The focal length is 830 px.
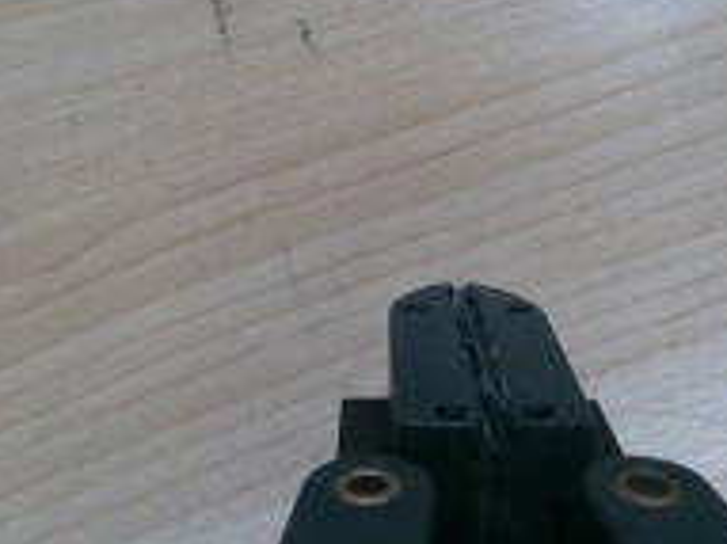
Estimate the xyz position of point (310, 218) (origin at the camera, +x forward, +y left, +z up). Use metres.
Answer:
(0.187, 0.012, 0.012)

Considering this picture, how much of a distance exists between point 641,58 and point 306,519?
6.65 inches

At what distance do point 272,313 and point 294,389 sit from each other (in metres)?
0.019

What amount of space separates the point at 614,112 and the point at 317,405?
99 mm

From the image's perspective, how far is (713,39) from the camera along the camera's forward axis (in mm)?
204

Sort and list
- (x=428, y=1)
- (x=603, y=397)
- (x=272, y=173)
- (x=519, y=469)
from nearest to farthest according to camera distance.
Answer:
(x=519, y=469), (x=603, y=397), (x=272, y=173), (x=428, y=1)

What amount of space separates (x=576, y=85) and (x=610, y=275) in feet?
0.179

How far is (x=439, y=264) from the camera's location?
0.580 ft

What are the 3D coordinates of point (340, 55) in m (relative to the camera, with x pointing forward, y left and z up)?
(0.215, 0.006, 0.055)

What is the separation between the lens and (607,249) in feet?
0.571

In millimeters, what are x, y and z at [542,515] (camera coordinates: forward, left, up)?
(78, -17, -24)

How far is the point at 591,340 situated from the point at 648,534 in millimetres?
100

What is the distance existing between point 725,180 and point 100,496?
0.478ft

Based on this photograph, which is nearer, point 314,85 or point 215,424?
point 215,424

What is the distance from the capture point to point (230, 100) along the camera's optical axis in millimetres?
210

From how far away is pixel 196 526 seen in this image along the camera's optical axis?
151mm

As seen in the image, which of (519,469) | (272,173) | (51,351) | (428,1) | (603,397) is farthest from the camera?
(428,1)

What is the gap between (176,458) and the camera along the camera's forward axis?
15.9 centimetres

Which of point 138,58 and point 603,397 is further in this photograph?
point 138,58

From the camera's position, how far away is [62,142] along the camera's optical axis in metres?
0.209

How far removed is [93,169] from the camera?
0.203 m

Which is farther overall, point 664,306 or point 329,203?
point 329,203

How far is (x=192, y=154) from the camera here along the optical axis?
20.2 cm
